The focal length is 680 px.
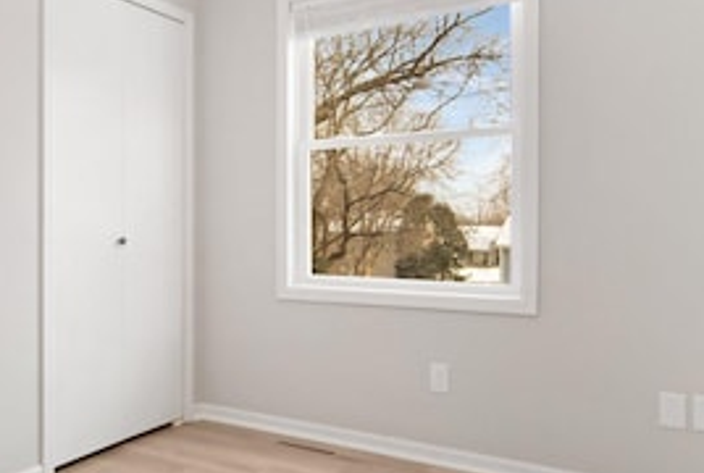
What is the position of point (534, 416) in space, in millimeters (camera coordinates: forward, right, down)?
(2981, 681, 715)

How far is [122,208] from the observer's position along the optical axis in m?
3.09

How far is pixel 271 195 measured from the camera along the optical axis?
3.48 m

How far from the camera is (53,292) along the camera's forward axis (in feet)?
8.80

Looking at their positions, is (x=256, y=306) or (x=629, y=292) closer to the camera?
(x=629, y=292)

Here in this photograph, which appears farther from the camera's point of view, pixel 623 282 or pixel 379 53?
pixel 379 53

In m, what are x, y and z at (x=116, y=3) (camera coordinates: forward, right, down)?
(3.02, -1.11, -1.10)

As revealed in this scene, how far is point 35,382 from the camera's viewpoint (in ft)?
8.51

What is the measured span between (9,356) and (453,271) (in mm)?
1948

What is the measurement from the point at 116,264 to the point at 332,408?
124cm

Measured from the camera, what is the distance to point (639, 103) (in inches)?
111

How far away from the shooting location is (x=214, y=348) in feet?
11.9

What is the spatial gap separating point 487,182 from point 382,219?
512mm

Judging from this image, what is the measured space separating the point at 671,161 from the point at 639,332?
64 cm

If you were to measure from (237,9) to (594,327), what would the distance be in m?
2.24

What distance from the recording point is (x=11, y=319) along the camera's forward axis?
2472 mm

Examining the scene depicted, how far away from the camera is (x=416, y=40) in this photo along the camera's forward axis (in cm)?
332

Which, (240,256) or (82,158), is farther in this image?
(240,256)

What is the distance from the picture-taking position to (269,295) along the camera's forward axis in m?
3.48

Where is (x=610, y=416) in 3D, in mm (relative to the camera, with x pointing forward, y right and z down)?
(2877, 924, 674)

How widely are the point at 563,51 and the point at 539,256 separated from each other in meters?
0.81
